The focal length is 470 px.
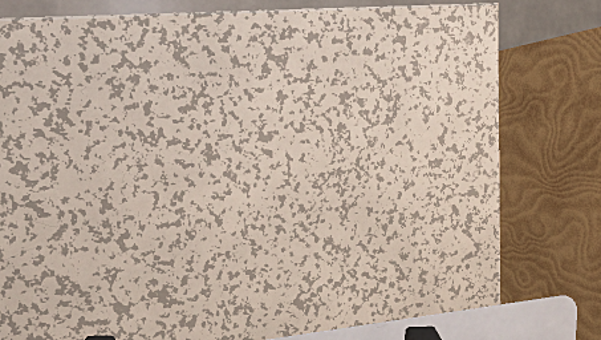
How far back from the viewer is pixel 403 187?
0.313 meters

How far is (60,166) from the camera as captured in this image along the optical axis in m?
0.242

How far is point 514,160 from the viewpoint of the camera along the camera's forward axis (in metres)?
0.709

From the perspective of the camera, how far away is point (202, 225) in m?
0.270

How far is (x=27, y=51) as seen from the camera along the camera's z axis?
234 millimetres

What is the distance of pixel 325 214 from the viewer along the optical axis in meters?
0.296

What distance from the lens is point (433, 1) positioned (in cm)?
131.0
